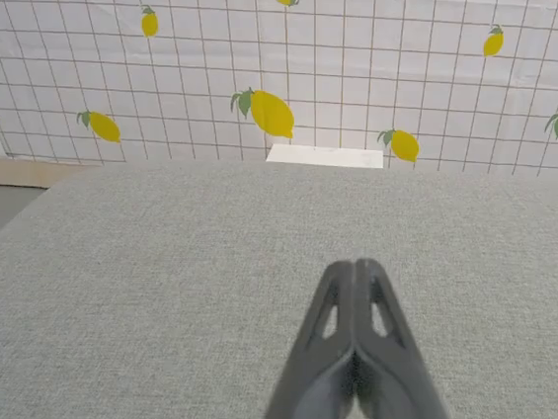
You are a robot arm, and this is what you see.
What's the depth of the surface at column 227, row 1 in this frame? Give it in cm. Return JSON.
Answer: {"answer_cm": 84.8}
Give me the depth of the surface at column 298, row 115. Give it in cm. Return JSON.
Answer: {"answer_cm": 93.2}
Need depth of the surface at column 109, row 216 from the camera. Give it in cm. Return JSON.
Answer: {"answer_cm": 38.3}
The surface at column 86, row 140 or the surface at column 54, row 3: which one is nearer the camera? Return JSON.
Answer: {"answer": "surface at column 54, row 3"}
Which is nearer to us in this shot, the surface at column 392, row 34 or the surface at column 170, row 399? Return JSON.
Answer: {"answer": "surface at column 170, row 399"}
